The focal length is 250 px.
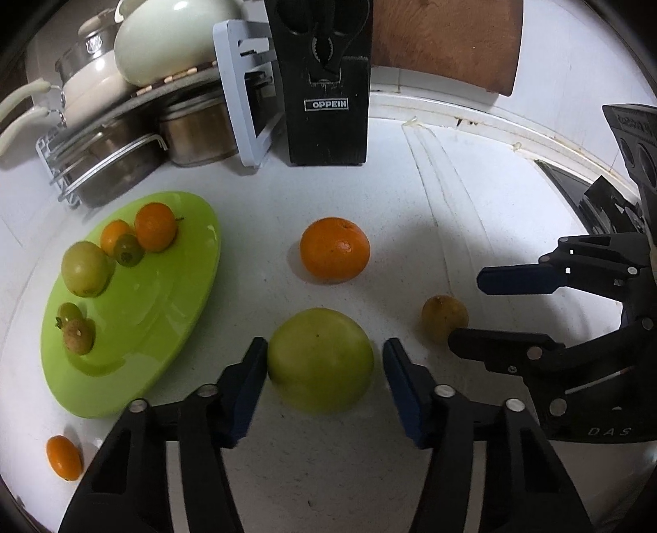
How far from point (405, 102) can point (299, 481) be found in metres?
0.461

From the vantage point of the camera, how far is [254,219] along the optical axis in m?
0.202

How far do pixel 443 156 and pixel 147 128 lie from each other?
0.403m

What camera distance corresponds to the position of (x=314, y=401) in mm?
92

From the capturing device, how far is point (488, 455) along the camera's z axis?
1.97 inches

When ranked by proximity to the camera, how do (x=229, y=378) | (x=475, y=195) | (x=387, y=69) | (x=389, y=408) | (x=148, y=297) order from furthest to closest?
(x=387, y=69) → (x=475, y=195) → (x=148, y=297) → (x=389, y=408) → (x=229, y=378)

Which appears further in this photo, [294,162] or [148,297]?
[294,162]

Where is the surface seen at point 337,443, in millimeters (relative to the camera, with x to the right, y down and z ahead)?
(6, 81, 106)

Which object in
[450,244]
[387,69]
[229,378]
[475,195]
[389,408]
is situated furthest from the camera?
[387,69]

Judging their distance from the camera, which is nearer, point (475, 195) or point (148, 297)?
point (148, 297)

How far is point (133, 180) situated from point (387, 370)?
39.4 cm

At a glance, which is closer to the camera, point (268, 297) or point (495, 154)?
point (268, 297)

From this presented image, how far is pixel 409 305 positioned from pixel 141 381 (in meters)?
0.167

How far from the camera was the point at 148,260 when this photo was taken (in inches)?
6.94

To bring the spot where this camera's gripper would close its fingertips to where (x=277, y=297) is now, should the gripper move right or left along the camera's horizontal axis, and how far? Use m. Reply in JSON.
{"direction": "left", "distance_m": 0.030}

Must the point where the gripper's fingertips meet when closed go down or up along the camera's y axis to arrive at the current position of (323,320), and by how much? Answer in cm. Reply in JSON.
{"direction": "up", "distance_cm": 1.8}

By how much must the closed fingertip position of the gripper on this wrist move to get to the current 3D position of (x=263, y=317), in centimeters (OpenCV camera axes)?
(-3.8, -1.1, 1.9)

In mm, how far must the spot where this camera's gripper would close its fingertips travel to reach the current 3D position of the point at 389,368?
40

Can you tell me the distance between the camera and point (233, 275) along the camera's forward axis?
16.9cm

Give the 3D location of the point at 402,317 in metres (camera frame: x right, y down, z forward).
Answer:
(0.046, 0.024, 0.145)

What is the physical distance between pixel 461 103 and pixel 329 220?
37.8cm

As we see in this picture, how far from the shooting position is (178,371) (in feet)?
0.419

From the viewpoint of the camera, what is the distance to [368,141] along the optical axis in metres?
0.288

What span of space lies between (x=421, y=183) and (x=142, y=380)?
0.910 ft

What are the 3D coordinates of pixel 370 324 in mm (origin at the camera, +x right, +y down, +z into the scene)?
(26, 27, 144)

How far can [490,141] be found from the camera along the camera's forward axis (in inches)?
12.47

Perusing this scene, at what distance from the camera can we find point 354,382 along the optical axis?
0.307 feet
